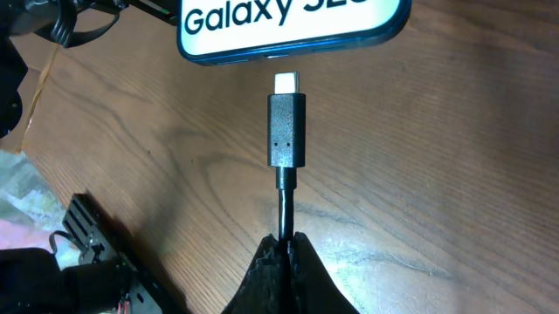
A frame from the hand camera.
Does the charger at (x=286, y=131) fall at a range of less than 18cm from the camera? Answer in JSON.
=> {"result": true}
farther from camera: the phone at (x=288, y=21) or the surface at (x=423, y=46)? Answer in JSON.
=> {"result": "surface at (x=423, y=46)"}
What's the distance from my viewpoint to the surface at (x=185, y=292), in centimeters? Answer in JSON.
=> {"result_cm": 34.6}
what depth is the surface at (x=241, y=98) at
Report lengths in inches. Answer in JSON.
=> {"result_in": 13.7}
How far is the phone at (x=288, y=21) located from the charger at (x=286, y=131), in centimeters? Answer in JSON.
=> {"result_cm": 3.2}
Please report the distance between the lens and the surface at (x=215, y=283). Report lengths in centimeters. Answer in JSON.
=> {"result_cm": 32.5}
